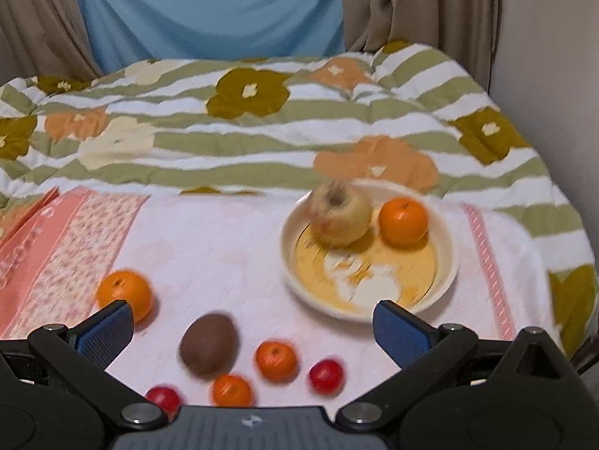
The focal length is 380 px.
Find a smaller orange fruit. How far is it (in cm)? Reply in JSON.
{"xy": [276, 358], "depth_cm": 30.7}
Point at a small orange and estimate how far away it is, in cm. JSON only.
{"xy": [128, 285], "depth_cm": 36.4}
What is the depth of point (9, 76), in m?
1.40
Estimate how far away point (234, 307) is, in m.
0.38
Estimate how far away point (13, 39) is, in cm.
137.4
